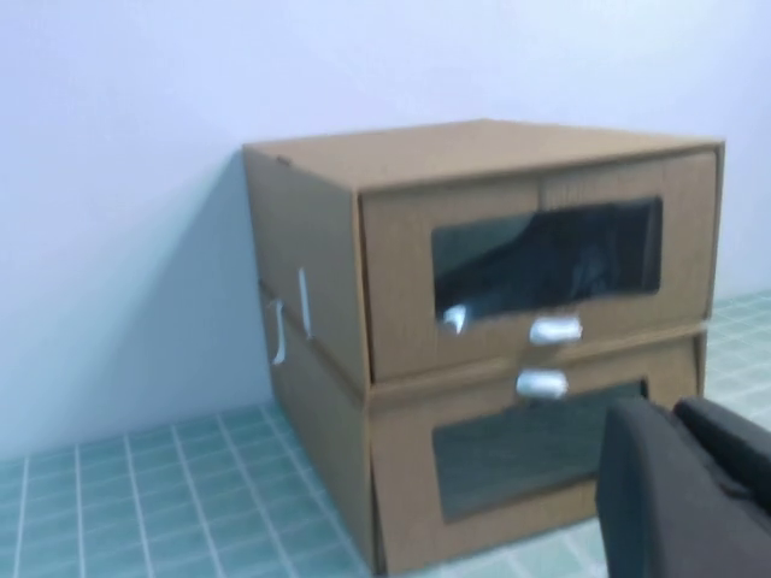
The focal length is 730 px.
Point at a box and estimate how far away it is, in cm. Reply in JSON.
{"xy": [389, 231], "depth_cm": 40.6}
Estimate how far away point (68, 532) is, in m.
0.513
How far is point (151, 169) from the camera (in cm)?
60.5
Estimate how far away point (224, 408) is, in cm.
68.5
